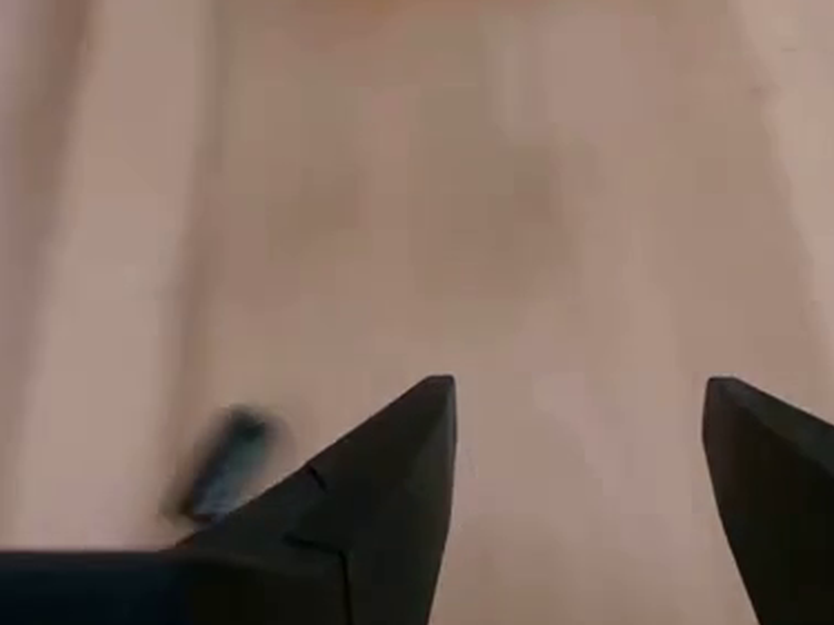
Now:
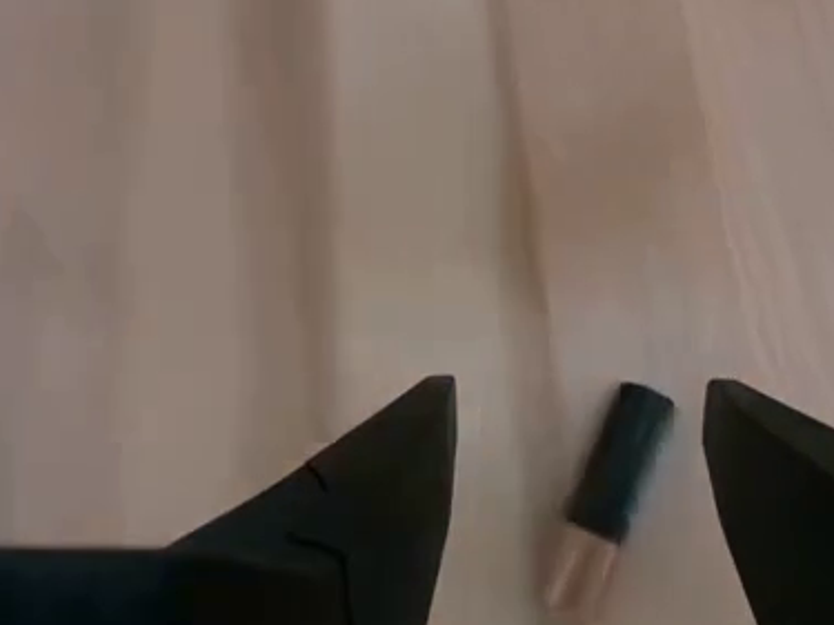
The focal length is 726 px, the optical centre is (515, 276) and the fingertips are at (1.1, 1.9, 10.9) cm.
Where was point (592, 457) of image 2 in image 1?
[201, 471]
